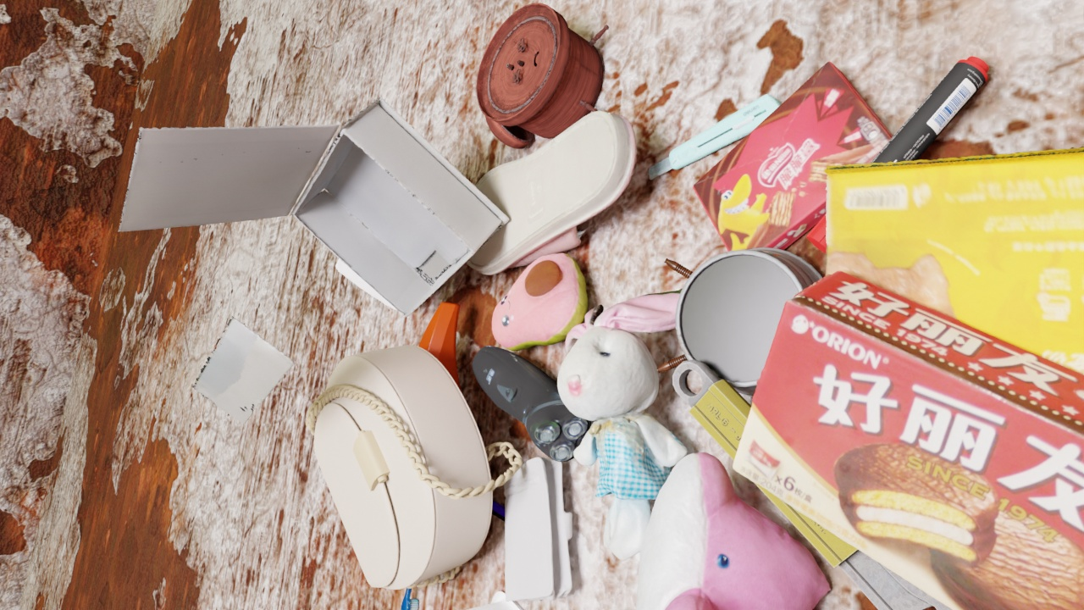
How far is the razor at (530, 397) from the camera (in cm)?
68.1
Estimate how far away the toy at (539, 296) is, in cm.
70.7
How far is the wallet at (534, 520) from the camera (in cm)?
66.6
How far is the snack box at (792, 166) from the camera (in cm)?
55.9
